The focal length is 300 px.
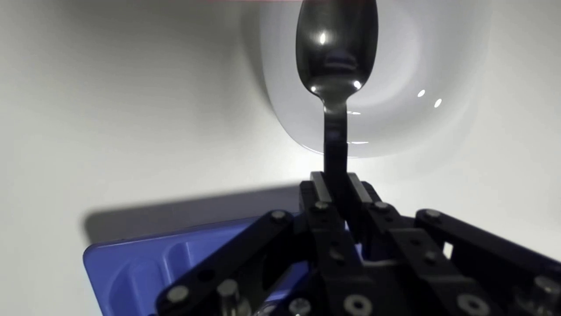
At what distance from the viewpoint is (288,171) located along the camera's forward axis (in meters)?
0.337

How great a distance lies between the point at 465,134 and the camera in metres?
0.347

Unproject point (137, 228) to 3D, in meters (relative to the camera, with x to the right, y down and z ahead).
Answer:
(-0.155, 0.079, 0.337)

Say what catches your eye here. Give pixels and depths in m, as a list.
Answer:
- spoon (335, 98): 0.156 m

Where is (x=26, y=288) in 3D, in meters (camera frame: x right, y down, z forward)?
(-0.284, 0.149, 0.343)

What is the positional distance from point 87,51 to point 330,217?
28.2cm

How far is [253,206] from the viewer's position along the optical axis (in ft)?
1.131

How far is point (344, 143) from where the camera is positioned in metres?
0.159

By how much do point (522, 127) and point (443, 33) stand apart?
15.5 centimetres

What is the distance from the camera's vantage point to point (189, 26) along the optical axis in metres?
0.282

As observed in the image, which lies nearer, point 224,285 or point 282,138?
point 224,285

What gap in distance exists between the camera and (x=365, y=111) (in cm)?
32.6

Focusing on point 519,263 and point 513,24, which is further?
point 513,24

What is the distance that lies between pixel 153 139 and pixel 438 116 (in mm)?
311

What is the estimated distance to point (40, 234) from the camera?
325mm

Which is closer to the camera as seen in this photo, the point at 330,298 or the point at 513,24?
the point at 330,298

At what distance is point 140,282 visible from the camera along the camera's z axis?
316 mm

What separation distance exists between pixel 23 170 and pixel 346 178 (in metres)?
0.325
